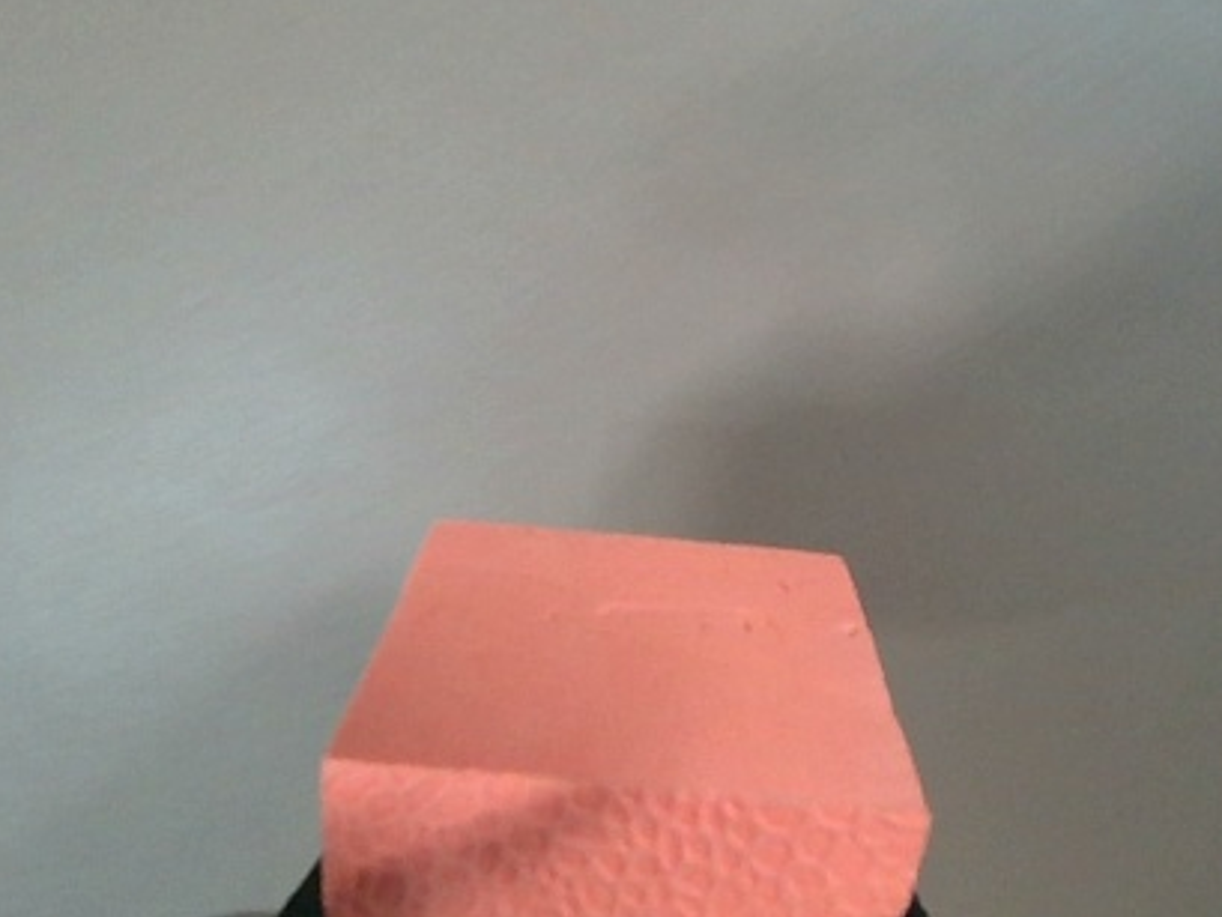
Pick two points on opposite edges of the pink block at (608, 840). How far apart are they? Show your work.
Actual span ≈ 5.8 cm
Edge pixels: (327, 840), (924, 840)
Span in the image = 924 - 327 = 597 px
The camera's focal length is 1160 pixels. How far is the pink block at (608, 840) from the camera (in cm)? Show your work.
Distance = focal length · actual span / span in the image = 1160 · 5.8 / 597 = 11.3 cm
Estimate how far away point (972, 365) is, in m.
0.251
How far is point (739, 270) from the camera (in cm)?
24.7
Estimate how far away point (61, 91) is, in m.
0.239
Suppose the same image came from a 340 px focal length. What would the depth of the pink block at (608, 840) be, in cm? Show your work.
Distance = focal length · actual span / span in the image = 340 · 5.8 / 597 = 3.3 cm
